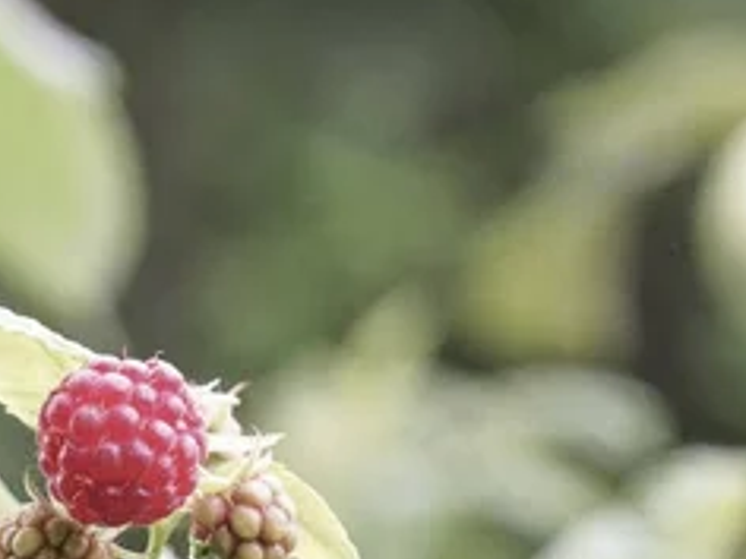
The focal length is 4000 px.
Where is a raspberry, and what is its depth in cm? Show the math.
Pixel: (121, 443)
Edges: (80, 522), (162, 361)
Apparent span = sqrt((162 - 80)^2 + (522 - 361)^2) = 181 px
Real span: about 1.8 cm
Depth = focal length * real span / apparent span = 4000 * 1.8 / 181 = 39.8 cm
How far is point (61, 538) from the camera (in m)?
0.42
